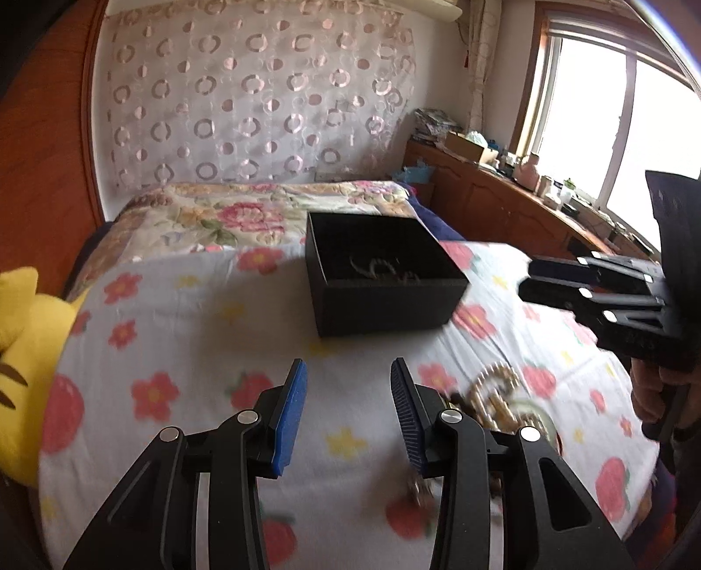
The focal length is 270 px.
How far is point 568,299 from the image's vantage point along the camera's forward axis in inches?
4.94

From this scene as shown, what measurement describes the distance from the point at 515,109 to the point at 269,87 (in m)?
1.76

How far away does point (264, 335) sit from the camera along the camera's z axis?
0.705 ft

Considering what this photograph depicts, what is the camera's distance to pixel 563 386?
0.21 meters

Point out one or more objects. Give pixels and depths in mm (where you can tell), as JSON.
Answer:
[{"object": "floral quilt", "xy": [246, 215], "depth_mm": 940}, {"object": "gold beaded bracelet", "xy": [495, 395]}, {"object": "wooden cabinet", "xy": [504, 193], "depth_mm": 1285}, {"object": "open black box", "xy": [381, 274]}, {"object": "yellow plush toy", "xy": [22, 364]}]

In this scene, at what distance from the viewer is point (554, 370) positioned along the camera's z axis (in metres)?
0.23

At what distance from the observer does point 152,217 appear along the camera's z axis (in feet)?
2.56

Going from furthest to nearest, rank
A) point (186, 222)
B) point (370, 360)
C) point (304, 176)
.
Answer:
point (304, 176) > point (186, 222) > point (370, 360)

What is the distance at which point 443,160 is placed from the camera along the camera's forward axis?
1666 mm

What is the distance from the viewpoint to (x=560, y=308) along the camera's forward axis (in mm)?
130

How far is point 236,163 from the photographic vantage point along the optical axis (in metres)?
1.64

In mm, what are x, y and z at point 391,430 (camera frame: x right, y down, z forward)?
(29, 91, 169)

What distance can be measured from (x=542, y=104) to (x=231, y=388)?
2.34 m

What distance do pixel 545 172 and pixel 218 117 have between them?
2200 millimetres

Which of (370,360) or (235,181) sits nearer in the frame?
(370,360)

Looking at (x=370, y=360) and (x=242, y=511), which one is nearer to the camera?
(x=242, y=511)

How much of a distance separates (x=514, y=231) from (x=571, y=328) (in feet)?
4.02

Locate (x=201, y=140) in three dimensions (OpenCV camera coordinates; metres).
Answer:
(-1.024, -1.091, 1.418)
